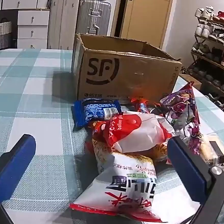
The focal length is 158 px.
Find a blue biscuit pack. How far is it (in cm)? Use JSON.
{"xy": [96, 110], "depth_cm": 29.7}
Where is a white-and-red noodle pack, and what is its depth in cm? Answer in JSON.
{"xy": [123, 188], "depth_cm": 13.5}
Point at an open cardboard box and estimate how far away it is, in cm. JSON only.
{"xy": [126, 73], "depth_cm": 33.9}
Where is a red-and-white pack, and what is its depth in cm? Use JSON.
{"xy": [136, 131], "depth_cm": 17.4}
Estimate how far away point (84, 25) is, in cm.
197.2
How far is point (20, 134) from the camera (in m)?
0.247
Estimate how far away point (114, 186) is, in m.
0.137
